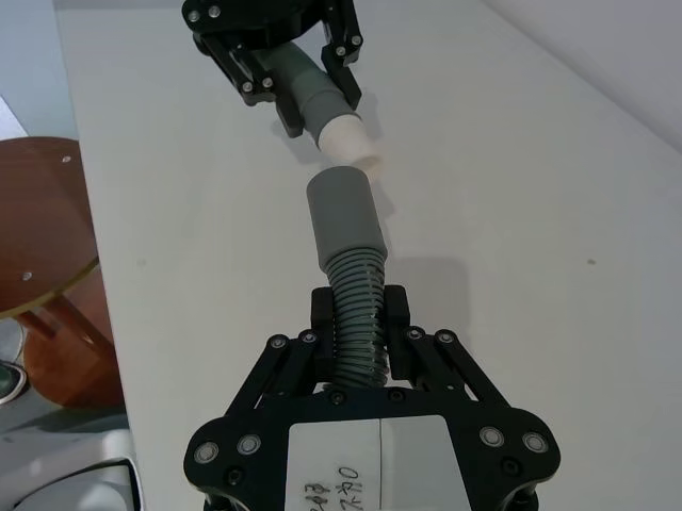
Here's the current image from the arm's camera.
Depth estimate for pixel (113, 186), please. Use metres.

Looks like 0.342 m.

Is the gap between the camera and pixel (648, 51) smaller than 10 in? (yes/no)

no

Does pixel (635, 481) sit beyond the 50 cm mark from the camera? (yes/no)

no

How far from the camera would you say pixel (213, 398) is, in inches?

Roughly 9.8 in from the viewpoint.

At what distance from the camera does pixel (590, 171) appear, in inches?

Close to 12.6 in.

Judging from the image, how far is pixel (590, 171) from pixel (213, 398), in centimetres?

roughly 31.6 cm

